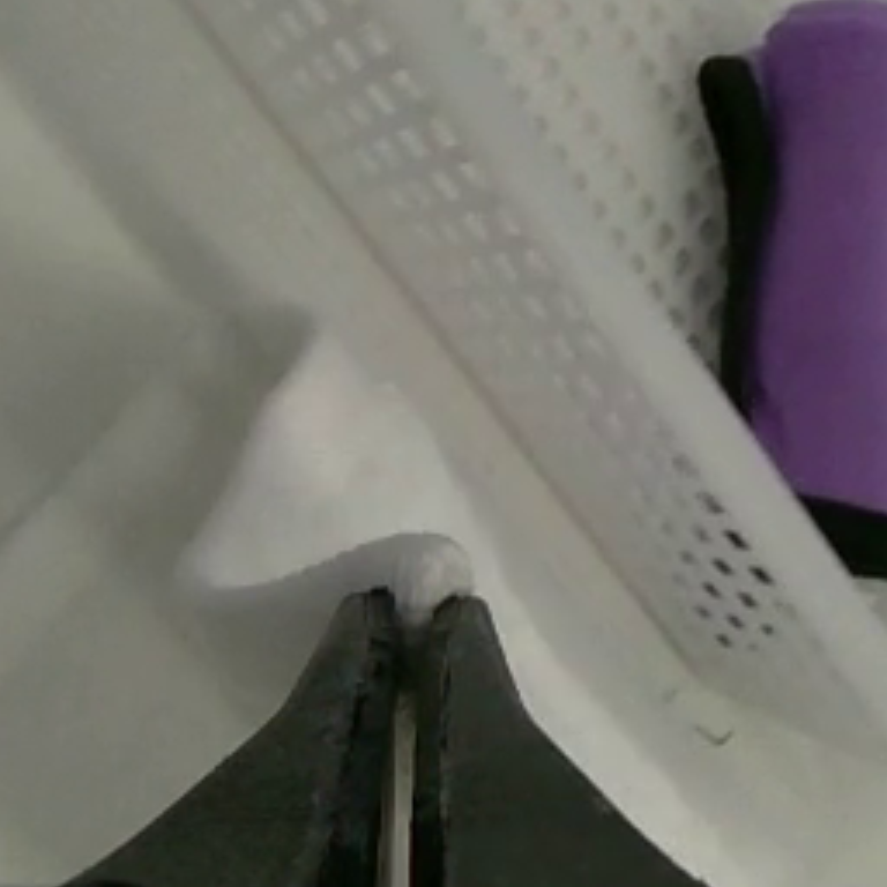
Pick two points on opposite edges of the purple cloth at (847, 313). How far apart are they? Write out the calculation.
True size ≈ 14.1 cm
Opposite edges: (834, 1), (856, 506)
Apparent size = √((856 − 834)² + (506 − 1)²) = 505 px
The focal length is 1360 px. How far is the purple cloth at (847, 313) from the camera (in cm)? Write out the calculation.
Distance = focal length × true size / apparent size = 1360 × 14.1 / 505 = 38.0 cm
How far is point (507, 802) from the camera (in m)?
0.090
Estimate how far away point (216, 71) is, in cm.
30.9
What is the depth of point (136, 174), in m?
0.293
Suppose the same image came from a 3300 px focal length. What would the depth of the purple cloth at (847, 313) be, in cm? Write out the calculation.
Distance = focal length × true size / apparent size = 3300 × 14.1 / 505 = 92.1 cm
